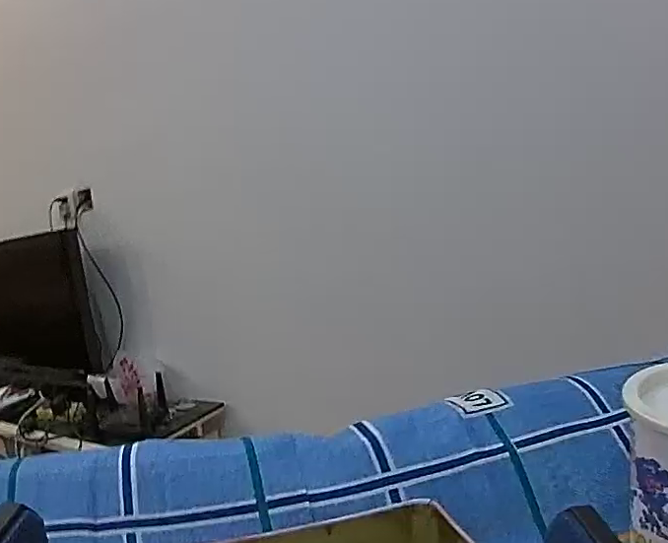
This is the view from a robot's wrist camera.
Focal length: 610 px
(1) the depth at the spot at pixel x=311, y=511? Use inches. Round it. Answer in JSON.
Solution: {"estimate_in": 13}
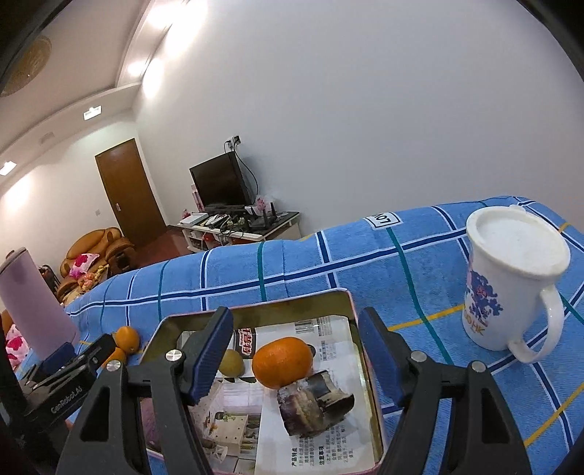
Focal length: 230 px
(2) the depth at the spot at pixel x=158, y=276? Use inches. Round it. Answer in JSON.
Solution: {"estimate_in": 11}
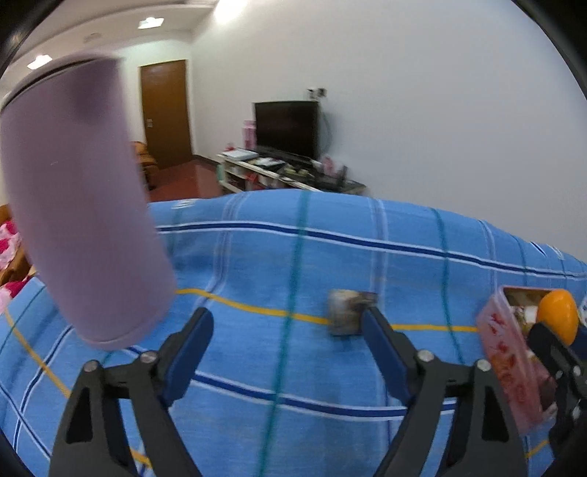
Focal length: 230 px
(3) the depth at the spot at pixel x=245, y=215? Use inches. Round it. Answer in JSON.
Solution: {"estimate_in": 9}
